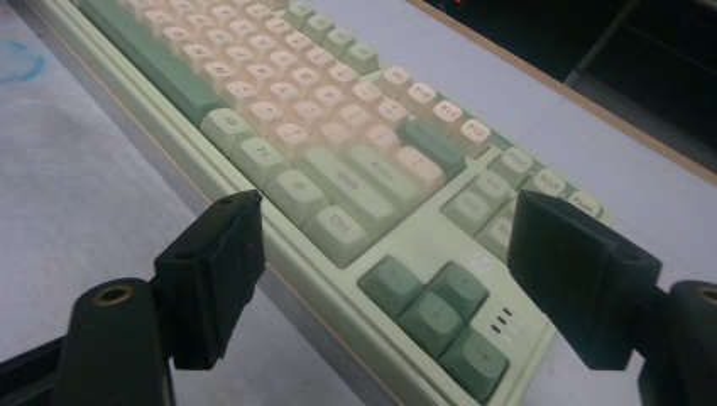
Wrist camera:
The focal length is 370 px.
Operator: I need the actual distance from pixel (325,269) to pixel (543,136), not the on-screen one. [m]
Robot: Around 0.249 m, point to point.
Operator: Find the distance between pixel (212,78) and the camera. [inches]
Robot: It's 7.0 in away.
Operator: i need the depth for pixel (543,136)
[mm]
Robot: I'd estimate 300 mm.
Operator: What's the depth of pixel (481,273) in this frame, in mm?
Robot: About 149 mm.
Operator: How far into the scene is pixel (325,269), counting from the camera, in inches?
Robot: 5.3 in.
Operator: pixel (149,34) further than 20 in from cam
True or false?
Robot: False.
